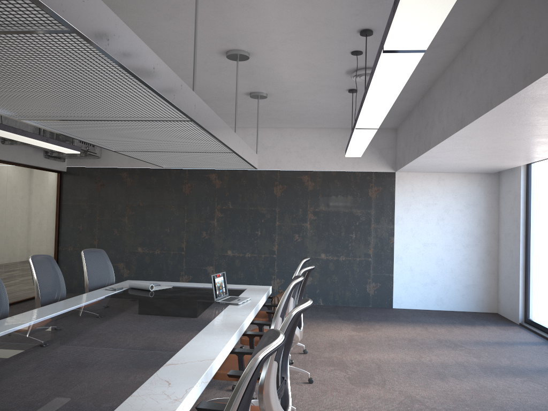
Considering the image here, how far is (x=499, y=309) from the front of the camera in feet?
28.0

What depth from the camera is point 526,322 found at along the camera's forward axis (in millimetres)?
7573

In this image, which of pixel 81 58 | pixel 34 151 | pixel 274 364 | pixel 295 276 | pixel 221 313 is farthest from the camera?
pixel 34 151

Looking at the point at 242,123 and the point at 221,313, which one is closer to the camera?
the point at 221,313

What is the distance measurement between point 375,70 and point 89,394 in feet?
7.41

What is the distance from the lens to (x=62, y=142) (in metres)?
6.22

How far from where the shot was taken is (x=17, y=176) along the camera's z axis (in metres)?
8.24

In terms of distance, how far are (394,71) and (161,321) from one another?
2.63 metres

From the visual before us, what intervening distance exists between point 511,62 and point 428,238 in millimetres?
5714

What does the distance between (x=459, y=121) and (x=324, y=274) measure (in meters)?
4.83

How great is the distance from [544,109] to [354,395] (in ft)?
9.68

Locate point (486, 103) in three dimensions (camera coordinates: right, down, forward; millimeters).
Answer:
(1778, -854, 3976)

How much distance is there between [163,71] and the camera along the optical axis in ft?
8.85

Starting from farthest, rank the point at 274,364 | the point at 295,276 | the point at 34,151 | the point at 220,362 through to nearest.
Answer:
the point at 34,151 → the point at 295,276 → the point at 220,362 → the point at 274,364

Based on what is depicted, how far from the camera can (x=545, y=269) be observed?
7.03 metres

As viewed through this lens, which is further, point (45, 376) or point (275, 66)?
point (275, 66)

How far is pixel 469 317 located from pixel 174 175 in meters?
6.01

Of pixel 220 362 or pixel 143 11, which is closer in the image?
pixel 220 362

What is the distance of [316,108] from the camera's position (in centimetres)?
743

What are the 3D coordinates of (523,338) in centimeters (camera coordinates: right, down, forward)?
(354, 189, 675)

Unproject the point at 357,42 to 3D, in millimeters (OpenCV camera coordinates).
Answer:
(809, -1590, 4616)

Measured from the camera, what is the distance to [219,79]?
6004 millimetres

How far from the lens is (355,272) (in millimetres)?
8922
